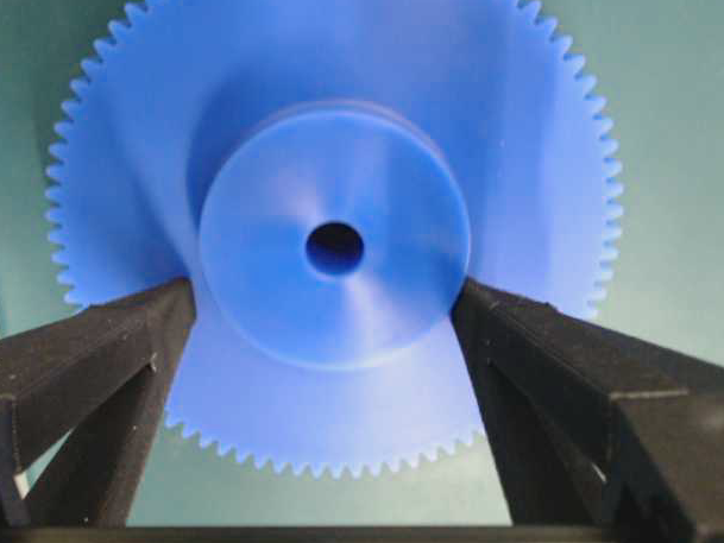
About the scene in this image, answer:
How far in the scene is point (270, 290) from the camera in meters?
0.154

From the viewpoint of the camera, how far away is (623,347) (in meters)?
0.117

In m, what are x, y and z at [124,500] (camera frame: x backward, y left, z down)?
(-0.126, 0.040, 0.038)

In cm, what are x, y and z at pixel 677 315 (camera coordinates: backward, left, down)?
(-18.0, -7.4, 1.0)

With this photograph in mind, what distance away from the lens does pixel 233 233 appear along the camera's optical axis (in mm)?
151

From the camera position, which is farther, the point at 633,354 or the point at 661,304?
the point at 661,304

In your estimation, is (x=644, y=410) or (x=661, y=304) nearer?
(x=644, y=410)

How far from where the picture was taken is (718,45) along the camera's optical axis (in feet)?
0.528

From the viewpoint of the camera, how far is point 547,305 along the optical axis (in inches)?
5.61

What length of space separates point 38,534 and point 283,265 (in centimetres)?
7.6

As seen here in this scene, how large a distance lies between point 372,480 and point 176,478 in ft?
0.171

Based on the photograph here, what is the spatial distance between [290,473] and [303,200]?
8.5 cm

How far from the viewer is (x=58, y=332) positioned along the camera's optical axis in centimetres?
12.3

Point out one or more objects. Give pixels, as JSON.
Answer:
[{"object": "large gear", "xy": [332, 130]}]

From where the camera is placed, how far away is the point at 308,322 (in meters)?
0.157

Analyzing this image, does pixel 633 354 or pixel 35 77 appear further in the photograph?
pixel 35 77

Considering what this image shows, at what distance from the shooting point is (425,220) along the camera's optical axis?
0.150m

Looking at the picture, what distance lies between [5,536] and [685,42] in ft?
0.507
